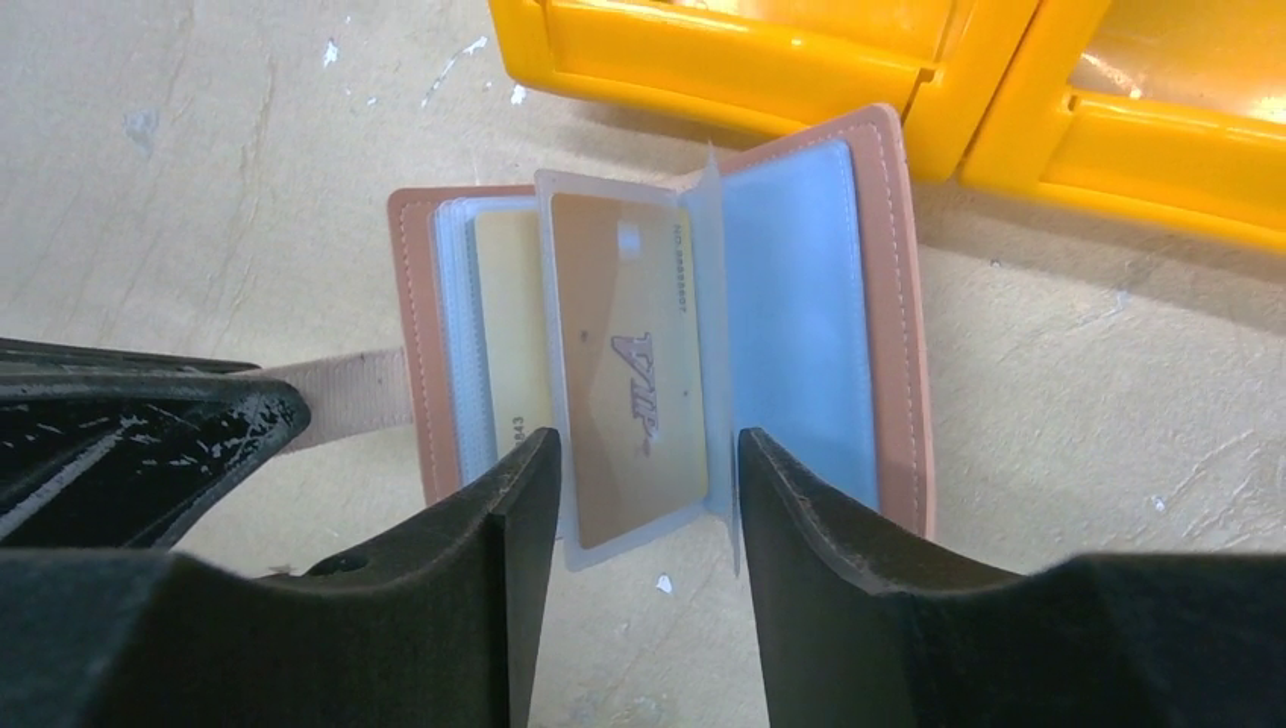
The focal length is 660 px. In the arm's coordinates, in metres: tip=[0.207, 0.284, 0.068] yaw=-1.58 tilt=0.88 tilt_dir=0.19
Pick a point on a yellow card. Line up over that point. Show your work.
Yellow card: at (622, 241)
Spot straight below the gripper: (670, 429)
Gap right in the picture: about -0.009 m
Gap up in the picture: about 0.047 m
Picture right, in the arm's axes = (cos(yaw), sin(yaw)) = (cos(-1.58), sin(-1.58)) = (-0.009, -1.000)
Picture up, in the arm's axes = (-sin(yaw), cos(yaw)) = (1.000, -0.009)
Move = gap right * picture right + gap up * picture up = -0.009 * (-0.009, -1.000) + 0.047 * (1.000, -0.009) = (0.047, 0.009) m
New position = tip + move = (0.207, 0.284) + (0.047, 0.009) = (0.254, 0.293) m
Length of the move = sqrt(0.047^2 + 0.009^2) = 0.048 m
Lined up before moving (within 0.02 m)? 0.048 >= 0.02, so no
